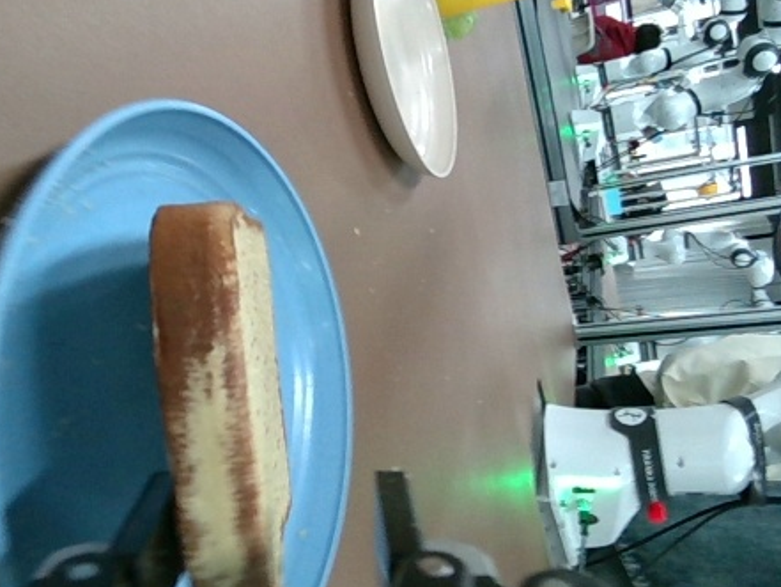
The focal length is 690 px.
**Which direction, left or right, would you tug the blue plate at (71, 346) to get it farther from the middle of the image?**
left

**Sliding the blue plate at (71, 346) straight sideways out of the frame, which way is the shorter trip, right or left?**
left

